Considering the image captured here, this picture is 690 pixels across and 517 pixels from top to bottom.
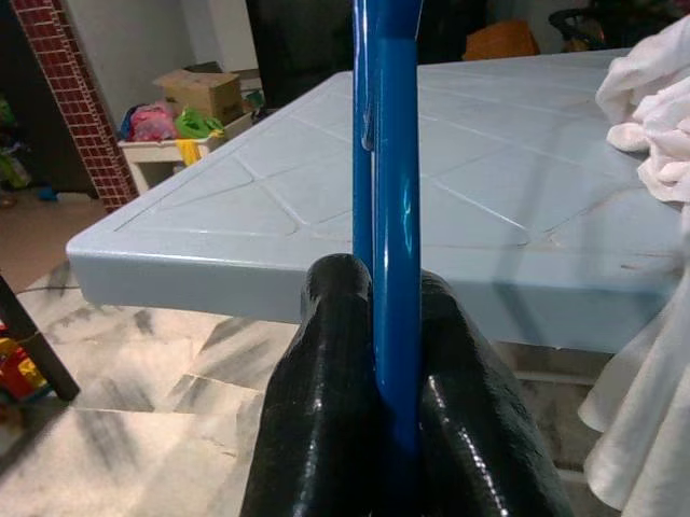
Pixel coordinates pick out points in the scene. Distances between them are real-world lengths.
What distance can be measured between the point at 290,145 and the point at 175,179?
12.9 cm

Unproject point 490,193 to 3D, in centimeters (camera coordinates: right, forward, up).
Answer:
(10.2, 32.2, 4.7)

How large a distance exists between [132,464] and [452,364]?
45.58 inches

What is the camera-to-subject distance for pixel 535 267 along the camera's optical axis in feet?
0.777

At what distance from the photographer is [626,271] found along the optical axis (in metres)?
0.224

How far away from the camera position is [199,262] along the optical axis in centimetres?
27.7

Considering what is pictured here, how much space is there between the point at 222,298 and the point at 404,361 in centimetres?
24.0

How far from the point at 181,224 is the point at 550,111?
41.0 cm

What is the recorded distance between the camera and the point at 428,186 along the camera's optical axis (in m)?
0.346

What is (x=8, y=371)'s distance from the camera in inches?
44.92

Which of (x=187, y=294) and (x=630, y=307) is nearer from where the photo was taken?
(x=630, y=307)

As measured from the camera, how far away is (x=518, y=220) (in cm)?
28.4

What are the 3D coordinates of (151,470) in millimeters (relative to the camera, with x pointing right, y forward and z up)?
(-445, 975, -477)

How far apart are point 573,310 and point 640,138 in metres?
0.205

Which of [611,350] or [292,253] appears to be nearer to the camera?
[611,350]

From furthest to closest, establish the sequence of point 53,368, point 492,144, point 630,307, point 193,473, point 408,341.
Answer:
point 53,368 > point 193,473 > point 492,144 > point 630,307 > point 408,341

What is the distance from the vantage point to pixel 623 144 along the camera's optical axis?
14.18 inches

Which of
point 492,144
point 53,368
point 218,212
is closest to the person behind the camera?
point 218,212

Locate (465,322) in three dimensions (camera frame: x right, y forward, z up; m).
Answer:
(0.019, 0.071, -0.011)

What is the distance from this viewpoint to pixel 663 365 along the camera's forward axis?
0.707 ft

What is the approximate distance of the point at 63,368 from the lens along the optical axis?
46.15 inches

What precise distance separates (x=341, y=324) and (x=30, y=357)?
4.417ft

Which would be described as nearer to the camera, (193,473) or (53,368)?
(193,473)
